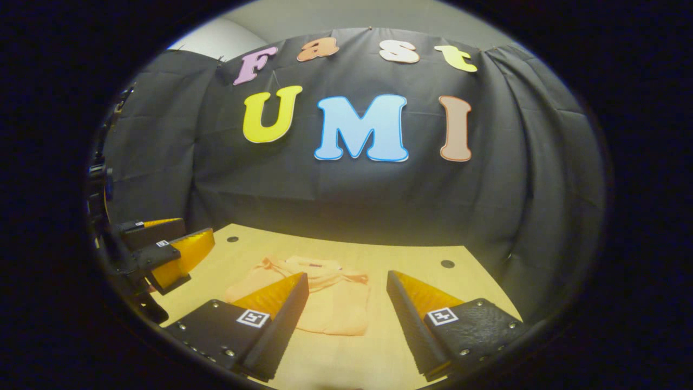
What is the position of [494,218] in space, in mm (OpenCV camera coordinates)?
(630, 89, 537)

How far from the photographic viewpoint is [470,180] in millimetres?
550

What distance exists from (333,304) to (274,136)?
0.707 metres

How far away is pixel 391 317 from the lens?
0.932 ft

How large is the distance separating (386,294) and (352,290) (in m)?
0.088

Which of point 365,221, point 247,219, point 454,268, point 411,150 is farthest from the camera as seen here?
point 247,219

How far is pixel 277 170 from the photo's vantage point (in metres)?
0.671

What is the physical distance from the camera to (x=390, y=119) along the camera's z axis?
0.570m

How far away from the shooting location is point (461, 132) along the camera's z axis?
517 mm

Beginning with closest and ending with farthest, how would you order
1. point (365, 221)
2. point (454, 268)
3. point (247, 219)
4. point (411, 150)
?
point (454, 268) < point (411, 150) < point (365, 221) < point (247, 219)

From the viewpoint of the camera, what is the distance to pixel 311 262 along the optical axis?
1.661 feet

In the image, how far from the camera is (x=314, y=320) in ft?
0.892

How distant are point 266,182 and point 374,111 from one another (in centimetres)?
55.0

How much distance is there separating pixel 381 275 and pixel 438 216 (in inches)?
13.63

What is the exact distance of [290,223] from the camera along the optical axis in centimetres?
69.7

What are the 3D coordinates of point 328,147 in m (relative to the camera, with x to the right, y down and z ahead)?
(-0.069, -0.225, 0.627)

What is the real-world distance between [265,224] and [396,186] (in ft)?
1.935

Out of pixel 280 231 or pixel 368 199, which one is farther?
pixel 280 231

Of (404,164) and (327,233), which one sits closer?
(404,164)

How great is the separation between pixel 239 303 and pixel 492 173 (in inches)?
32.34

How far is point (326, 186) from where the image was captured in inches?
25.53

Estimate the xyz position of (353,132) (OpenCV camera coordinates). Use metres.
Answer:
(0.025, -0.284, 0.603)

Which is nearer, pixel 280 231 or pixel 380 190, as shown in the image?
pixel 380 190
